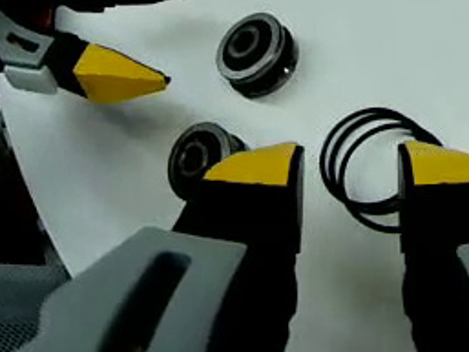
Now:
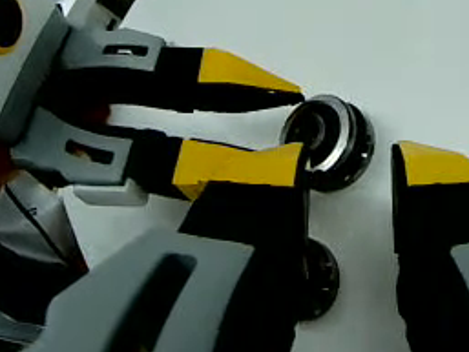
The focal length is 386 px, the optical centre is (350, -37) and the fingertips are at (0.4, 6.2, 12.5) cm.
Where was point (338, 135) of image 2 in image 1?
[266, 49]
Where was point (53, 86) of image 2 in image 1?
out of view
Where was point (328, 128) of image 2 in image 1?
[260, 41]
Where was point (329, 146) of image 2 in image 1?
[256, 57]
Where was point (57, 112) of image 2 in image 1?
[7, 12]
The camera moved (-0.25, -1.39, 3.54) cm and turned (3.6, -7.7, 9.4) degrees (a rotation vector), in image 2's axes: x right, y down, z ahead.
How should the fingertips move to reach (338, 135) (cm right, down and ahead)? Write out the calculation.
In image 1: (266, 49)
Lens distortion: too large to triangulate
Depth ≈ 14.6 cm
Right of the camera ≈ -0.5 cm
Down from the camera ≈ 7.0 cm
From the fingertips = (right, down, depth) - fingertips = (-0.5, 7.0, 14.6) - (0.4, 6.2, 12.5) = (-0.9, 0.8, 2.1) cm
Would the fingertips close on that exact spot? no
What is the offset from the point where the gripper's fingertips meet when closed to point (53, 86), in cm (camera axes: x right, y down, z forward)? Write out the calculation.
In image 1: out of view, so can't triangulate
Depth ≈ 13.8 cm
Right of the camera ≈ -14.2 cm
Down from the camera ≈ 5.9 cm
From the fingertips = (right, down, depth) - fingertips = (-14.2, 5.9, 13.8) - (0.4, 6.2, 12.5) = (-14.6, -0.3, 1.3) cm
Would the fingertips close on that exact spot? no
